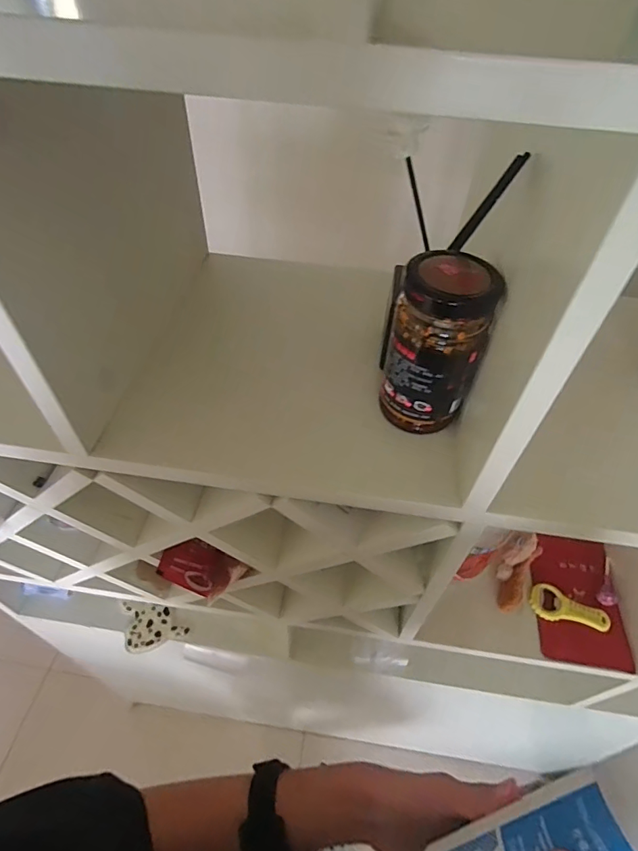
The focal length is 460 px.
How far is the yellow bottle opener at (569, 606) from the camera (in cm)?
60.7
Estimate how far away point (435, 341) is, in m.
0.32
